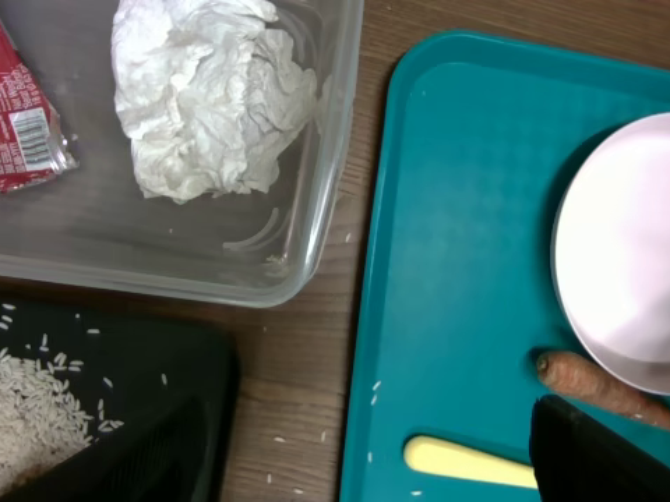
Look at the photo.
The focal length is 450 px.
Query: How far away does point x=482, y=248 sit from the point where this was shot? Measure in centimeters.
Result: The depth is 28.9cm.
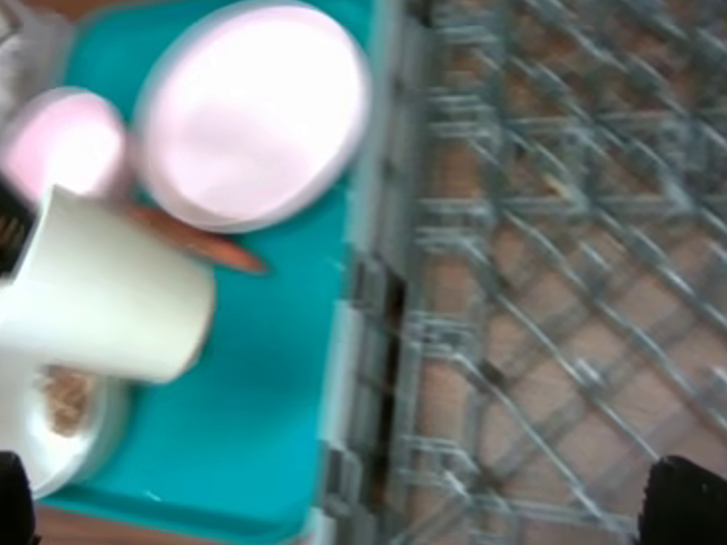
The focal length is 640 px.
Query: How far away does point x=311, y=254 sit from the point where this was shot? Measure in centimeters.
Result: The depth is 43.8cm.
